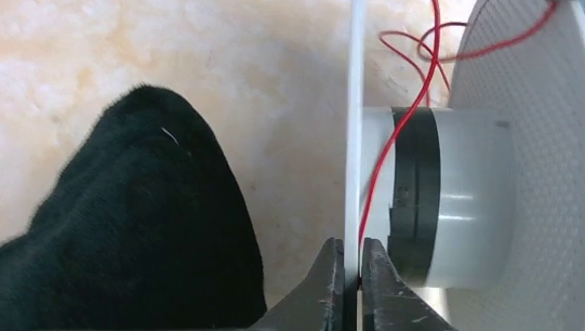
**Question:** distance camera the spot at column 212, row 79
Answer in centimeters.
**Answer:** 32.5 cm

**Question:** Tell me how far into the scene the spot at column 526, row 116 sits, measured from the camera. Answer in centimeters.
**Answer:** 15.5 cm

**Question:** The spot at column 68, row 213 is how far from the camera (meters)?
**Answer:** 0.185 m

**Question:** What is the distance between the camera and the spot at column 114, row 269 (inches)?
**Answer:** 6.3 in

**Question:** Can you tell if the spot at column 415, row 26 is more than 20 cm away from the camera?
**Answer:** yes

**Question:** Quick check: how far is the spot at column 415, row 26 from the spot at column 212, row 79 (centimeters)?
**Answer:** 15.7 cm

